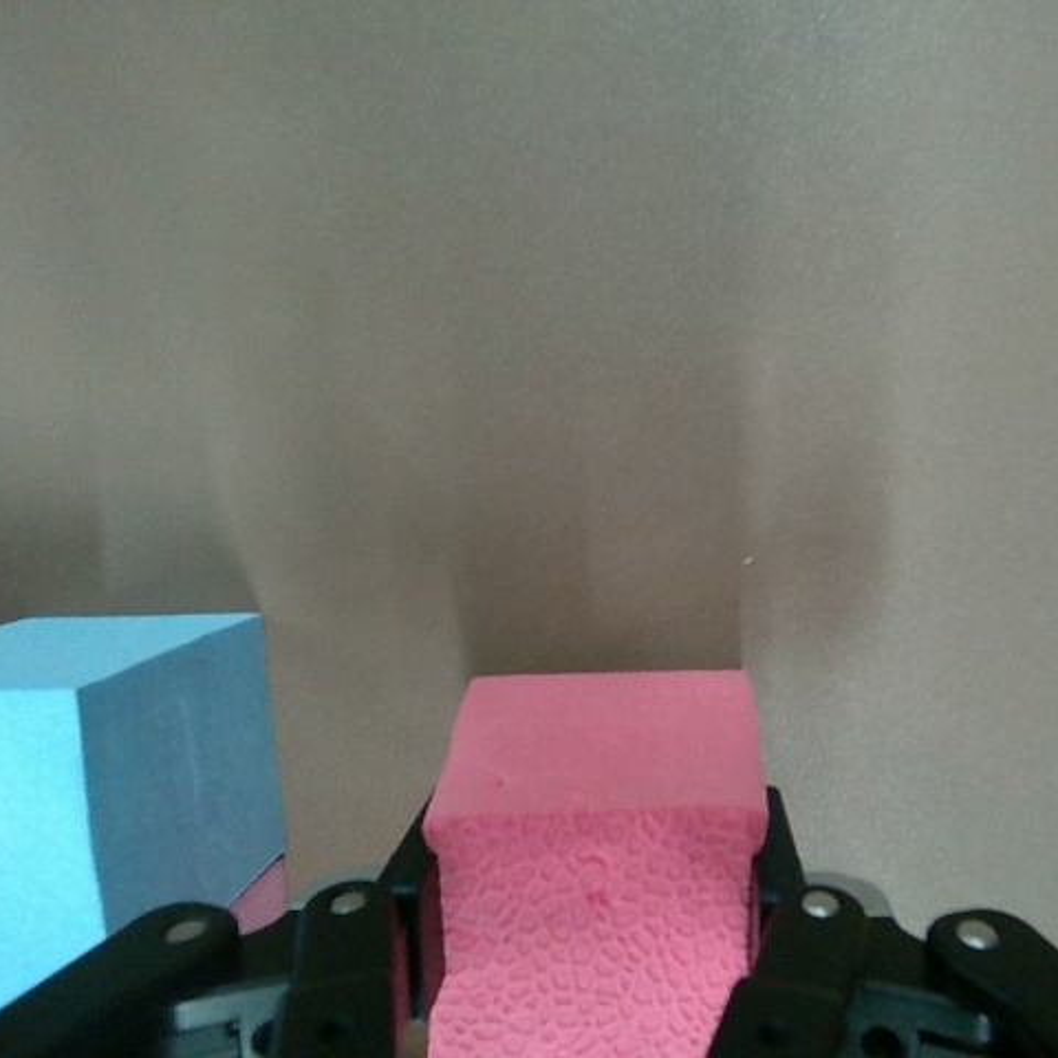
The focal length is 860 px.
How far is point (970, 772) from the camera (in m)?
0.192
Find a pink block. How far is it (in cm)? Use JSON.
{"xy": [596, 816], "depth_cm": 12.7}
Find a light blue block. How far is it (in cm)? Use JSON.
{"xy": [111, 739], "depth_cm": 15.2}
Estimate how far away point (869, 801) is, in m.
0.194
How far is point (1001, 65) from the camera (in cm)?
17.6
